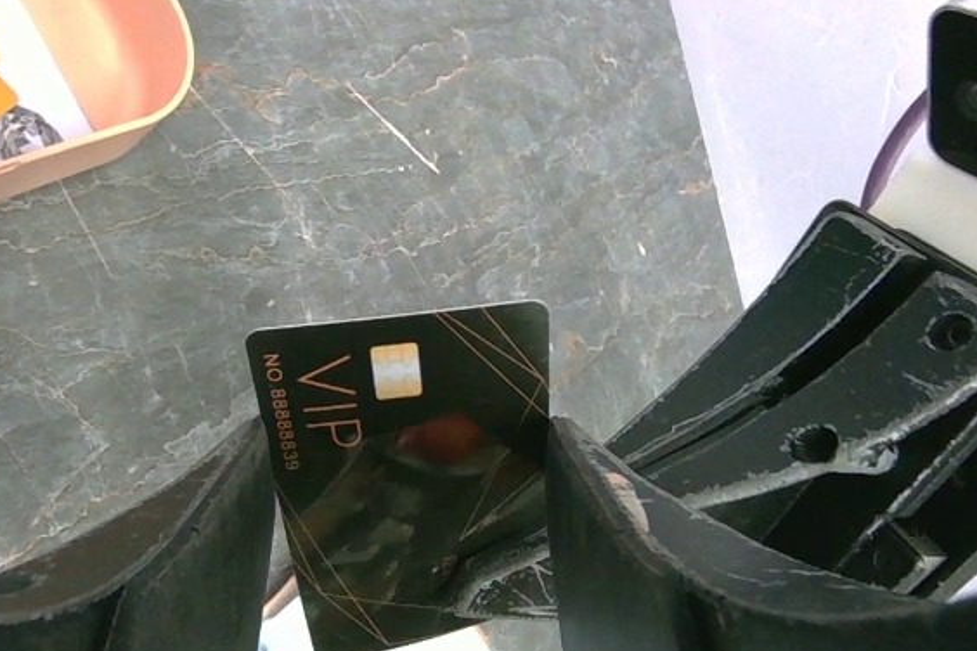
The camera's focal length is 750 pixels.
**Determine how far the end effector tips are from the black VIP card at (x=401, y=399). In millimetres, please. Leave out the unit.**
17

